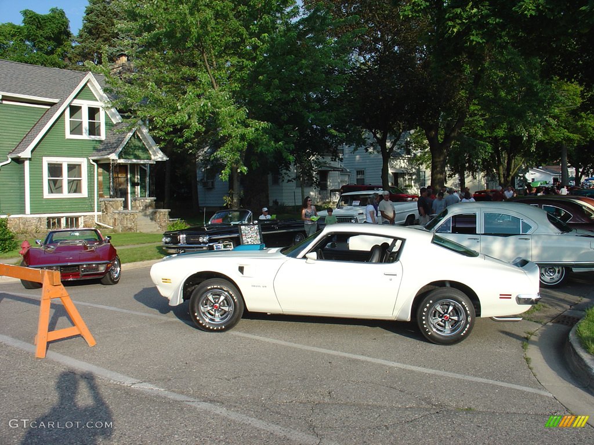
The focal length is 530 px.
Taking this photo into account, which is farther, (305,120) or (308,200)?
(305,120)

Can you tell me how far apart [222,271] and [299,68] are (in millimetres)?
14167

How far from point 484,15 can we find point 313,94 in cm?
1056

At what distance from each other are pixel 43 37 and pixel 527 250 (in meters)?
46.6

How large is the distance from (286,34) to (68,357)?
50.4ft

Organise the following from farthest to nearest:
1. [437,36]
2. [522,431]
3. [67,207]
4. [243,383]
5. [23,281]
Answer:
[67,207]
[437,36]
[23,281]
[243,383]
[522,431]

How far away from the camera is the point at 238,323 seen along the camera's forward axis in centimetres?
750

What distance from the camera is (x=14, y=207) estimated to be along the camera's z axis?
2295 centimetres

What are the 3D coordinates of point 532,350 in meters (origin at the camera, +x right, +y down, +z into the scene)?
(2.96, 1.60, 6.59)

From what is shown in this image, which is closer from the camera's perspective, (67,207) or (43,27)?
(67,207)

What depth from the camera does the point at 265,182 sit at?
90.3 ft

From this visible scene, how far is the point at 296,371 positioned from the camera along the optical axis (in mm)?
5633

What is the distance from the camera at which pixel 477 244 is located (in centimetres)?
1034

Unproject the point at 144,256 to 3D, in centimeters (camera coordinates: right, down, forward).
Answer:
(-462, 103, 1588)

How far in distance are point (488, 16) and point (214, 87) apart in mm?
9891

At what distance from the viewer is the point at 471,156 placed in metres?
35.3

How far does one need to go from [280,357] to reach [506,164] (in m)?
46.6

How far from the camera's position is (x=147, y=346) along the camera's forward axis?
654cm

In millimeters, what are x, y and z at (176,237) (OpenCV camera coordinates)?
(-3375, 429, 14664)

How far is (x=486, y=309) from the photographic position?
21.7ft

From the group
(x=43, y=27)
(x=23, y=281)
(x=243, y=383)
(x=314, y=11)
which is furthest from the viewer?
(x=43, y=27)

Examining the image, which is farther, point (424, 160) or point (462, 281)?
point (424, 160)

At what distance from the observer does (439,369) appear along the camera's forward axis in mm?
5766
